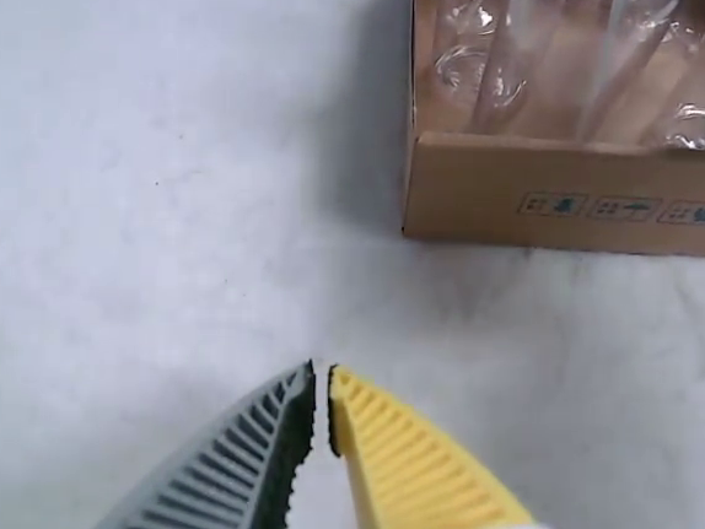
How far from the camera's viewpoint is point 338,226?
0.201 meters

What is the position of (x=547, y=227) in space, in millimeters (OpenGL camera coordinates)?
(66, 12, -188)

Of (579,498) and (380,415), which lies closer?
(380,415)

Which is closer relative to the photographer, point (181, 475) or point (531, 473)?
point (181, 475)

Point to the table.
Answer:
(148, 156)

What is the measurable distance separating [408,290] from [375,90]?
93 millimetres

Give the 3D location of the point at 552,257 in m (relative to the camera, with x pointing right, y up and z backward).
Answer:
(0.071, 0.003, -0.196)

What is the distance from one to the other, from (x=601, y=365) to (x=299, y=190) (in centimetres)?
12.0

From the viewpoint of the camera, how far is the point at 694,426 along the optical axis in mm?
168

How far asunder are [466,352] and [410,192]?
0.055 metres

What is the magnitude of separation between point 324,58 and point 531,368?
0.508 feet

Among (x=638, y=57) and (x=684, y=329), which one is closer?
(x=684, y=329)

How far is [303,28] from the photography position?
0.249 meters

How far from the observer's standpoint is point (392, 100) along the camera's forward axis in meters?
0.230

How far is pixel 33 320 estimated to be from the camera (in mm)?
184

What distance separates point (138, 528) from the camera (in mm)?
80

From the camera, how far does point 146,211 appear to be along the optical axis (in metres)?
0.204

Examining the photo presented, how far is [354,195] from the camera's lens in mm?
208
